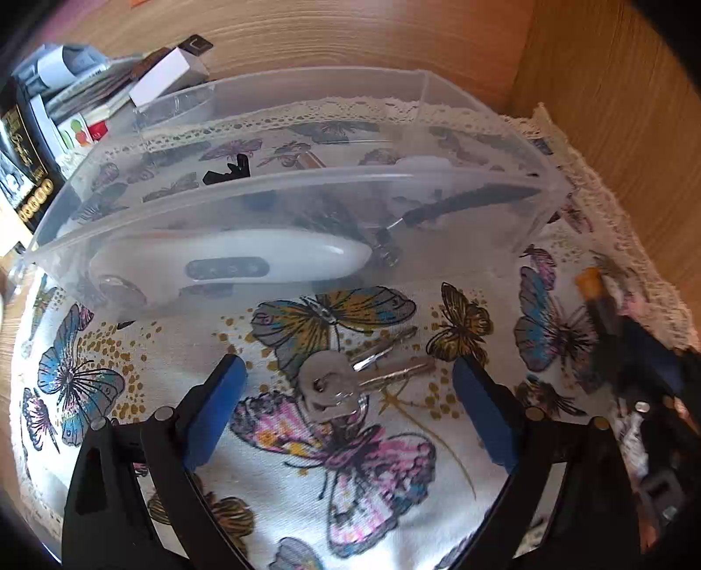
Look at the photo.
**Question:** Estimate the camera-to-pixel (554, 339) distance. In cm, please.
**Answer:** 12.6 cm

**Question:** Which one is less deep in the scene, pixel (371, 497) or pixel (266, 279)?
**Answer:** pixel (371, 497)

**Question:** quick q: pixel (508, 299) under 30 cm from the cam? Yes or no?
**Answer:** yes

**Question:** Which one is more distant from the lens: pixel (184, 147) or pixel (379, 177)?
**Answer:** pixel (184, 147)

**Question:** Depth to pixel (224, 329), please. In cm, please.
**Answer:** 11.7 cm

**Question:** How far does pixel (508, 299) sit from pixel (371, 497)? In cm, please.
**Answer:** 12.8 cm

